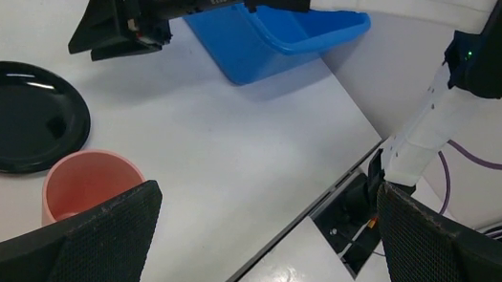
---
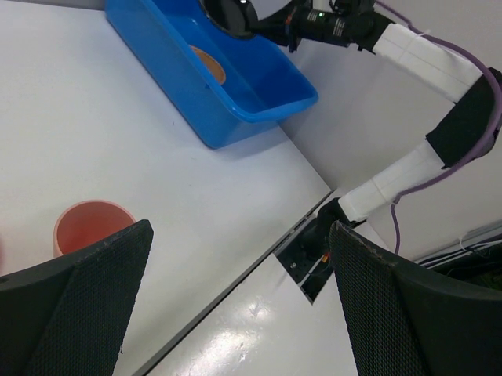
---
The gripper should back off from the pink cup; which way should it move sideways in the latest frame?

right

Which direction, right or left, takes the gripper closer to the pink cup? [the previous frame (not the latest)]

left

